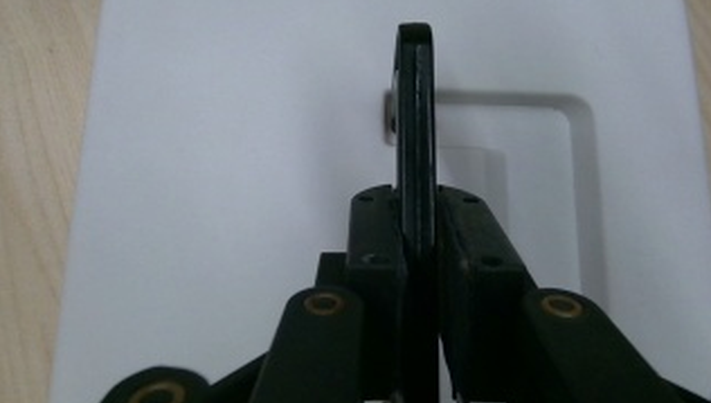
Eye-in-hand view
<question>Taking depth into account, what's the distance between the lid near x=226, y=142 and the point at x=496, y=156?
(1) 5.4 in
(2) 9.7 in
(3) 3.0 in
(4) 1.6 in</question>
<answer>3</answer>
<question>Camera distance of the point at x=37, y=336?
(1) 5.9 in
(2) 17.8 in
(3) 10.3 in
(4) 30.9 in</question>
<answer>1</answer>
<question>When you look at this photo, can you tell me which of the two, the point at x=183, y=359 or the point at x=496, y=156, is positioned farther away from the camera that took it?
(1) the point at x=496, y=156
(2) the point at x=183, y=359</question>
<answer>1</answer>
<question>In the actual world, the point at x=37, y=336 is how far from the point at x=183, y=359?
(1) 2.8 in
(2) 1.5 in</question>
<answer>1</answer>
